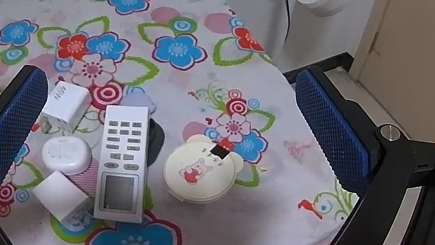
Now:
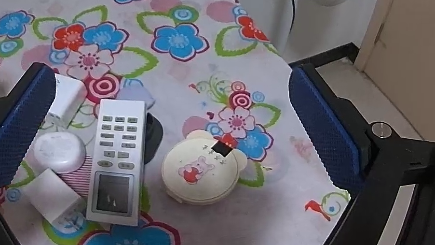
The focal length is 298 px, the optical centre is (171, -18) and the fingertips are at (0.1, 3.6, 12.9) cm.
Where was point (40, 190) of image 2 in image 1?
[49, 191]
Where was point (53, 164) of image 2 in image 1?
[61, 166]
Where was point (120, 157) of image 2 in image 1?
[125, 159]
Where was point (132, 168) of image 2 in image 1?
[137, 169]
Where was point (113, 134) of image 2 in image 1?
[119, 137]
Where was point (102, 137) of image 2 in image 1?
[109, 141]
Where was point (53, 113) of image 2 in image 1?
[60, 118]
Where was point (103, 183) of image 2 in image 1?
[110, 183]
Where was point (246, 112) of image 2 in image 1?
[242, 118]
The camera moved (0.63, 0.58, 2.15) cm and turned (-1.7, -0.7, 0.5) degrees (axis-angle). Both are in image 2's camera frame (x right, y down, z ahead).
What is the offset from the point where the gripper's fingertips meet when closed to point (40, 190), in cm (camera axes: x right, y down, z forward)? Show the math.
Same point in image 1: (49, 191)
Lens distortion: too large to triangulate
Depth: about 19.6 cm
Right of the camera: about -11.6 cm
Down from the camera: about 18.3 cm
From the fingertips = (right, down, depth) - fingertips = (-11.6, 18.3, 19.6) - (0.1, 3.6, 12.9) = (-11.7, 14.7, 6.7) cm
If I closed now, would that point be between the fingertips? no
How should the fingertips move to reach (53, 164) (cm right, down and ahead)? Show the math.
Same point in image 1: (61, 166)
Lens distortion: too large to triangulate
Depth: about 23.0 cm
Right of the camera: about -11.3 cm
Down from the camera: about 17.3 cm
From the fingertips = (right, down, depth) - fingertips = (-11.3, 17.3, 23.0) - (0.1, 3.6, 12.9) = (-11.4, 13.7, 10.1) cm
If I closed now, would that point be between the fingertips? no
